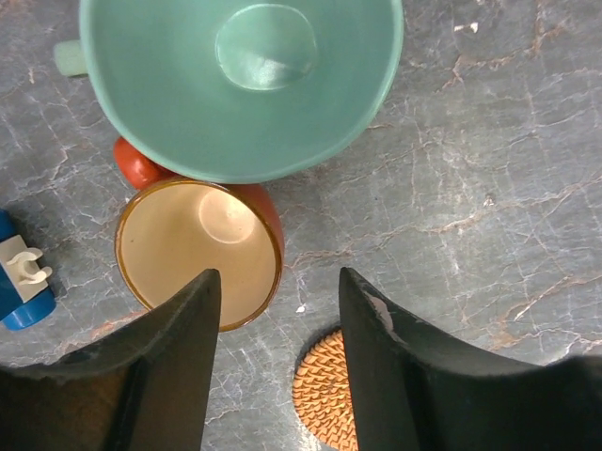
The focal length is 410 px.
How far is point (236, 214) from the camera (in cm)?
19.5
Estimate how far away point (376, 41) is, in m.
0.120
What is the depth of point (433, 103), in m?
0.172
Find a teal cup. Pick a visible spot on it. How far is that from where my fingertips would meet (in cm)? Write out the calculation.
Where the fingertips would meet: pixel (277, 277), depth ≈ 14.9 cm
Teal cup: pixel (240, 85), depth ≈ 17.5 cm
Forward = object depth - fingertip depth = 17.5 - 14.9 = 2.6 cm
Right of the fingertips ≈ -1.6 cm
Down from the fingertips ≈ -8.0 cm
Distance = √(forward² + right² + down²) = √(2.6² + (-1.6)² + (-8.0)²) = 8.6 cm
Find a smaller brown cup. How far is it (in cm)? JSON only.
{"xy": [198, 249], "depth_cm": 19.5}
